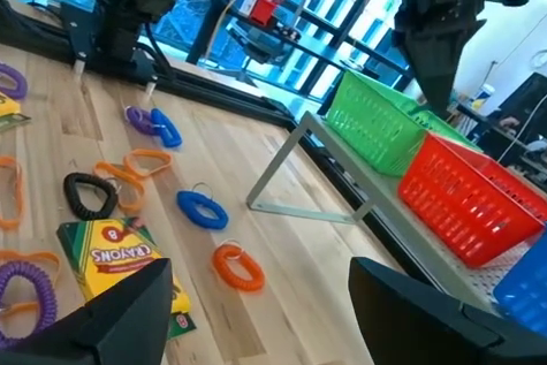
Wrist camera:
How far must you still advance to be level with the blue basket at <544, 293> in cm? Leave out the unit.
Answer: 9.5
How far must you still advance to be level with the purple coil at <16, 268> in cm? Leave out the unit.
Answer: 11.0
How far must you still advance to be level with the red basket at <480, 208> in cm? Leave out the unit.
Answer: 15.9
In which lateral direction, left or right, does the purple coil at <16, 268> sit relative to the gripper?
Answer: left
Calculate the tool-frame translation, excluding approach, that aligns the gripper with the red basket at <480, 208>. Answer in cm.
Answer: right by 17.3, down by 4.3
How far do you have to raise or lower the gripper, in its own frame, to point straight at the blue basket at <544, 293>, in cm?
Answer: down by 7.2
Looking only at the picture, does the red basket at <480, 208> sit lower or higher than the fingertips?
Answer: higher
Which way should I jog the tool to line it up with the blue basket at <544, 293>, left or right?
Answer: right
